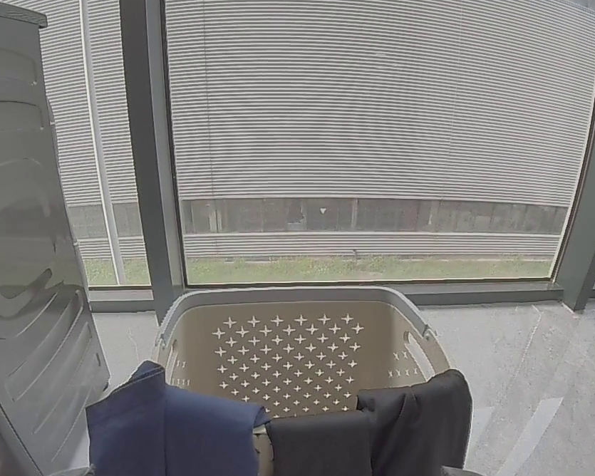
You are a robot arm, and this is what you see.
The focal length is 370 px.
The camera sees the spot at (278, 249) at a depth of 1202 millimeters.
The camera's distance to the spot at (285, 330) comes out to 618 millimeters.
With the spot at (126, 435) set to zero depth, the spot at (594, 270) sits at 853 millimeters.
